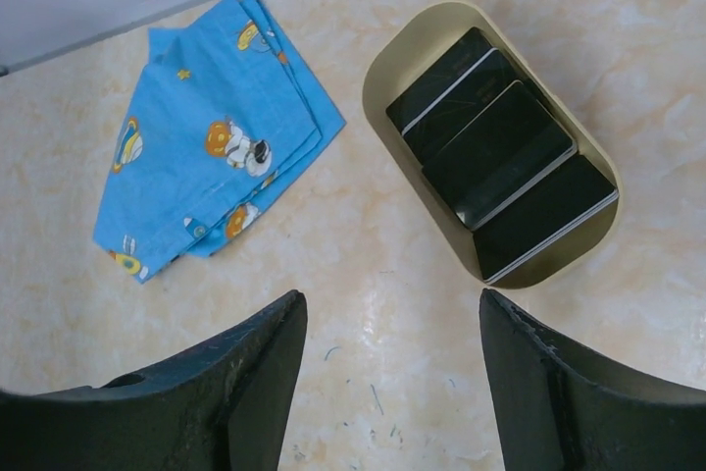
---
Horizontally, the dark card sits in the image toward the right.
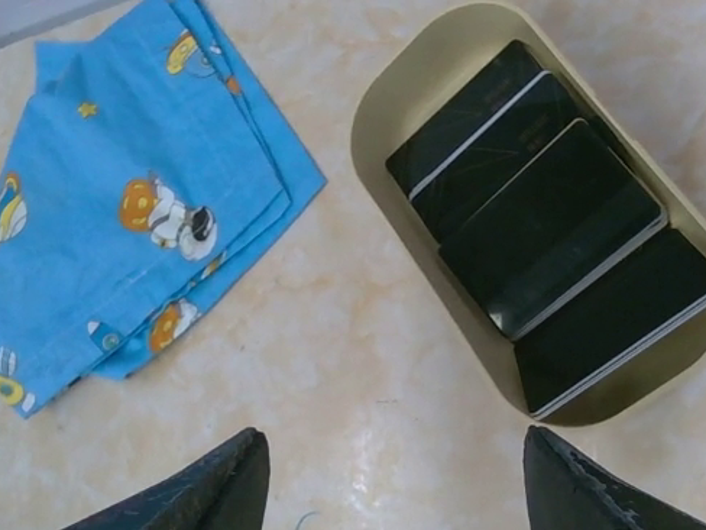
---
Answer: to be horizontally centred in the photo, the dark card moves left.
